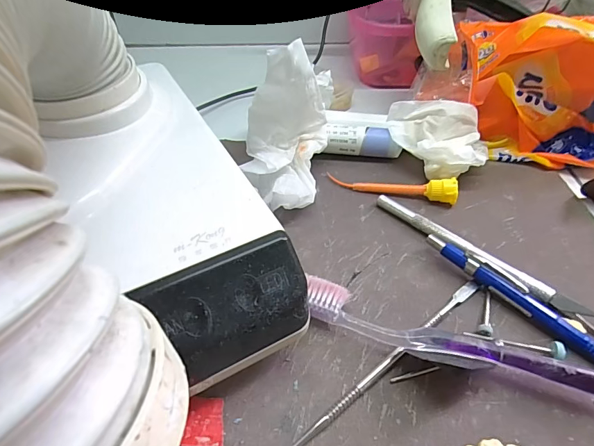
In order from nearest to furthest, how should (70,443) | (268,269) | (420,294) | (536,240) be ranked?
(70,443), (268,269), (420,294), (536,240)

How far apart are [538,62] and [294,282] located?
0.27 m

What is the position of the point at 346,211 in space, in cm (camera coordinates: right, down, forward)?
(3.4, -0.8, 27.2)

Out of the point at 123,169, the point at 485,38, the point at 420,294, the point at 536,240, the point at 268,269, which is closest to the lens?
the point at 268,269

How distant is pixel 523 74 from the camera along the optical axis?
0.982 ft

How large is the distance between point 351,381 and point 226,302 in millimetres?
80

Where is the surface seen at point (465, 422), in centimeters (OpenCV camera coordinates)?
(7.7, 9.1, 18.1)

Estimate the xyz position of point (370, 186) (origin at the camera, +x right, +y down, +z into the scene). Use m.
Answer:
(0.052, -0.026, 0.282)

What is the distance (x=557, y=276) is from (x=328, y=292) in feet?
0.46

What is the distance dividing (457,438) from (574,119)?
10.12 inches

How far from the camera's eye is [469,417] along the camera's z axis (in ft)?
0.60

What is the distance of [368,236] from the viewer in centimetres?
25.7

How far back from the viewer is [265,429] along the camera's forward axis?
178 mm

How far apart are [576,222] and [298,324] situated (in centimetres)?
21.1

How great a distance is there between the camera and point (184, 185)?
18.9 centimetres

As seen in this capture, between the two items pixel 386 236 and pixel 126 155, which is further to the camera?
pixel 386 236

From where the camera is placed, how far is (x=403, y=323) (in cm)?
21.5

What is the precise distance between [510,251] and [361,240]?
0.306ft

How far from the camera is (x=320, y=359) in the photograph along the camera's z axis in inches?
7.88

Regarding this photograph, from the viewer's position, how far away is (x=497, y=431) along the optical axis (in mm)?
179

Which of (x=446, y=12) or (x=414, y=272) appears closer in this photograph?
(x=414, y=272)

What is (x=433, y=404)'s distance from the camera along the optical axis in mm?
186

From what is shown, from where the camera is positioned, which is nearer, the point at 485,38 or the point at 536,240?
the point at 536,240
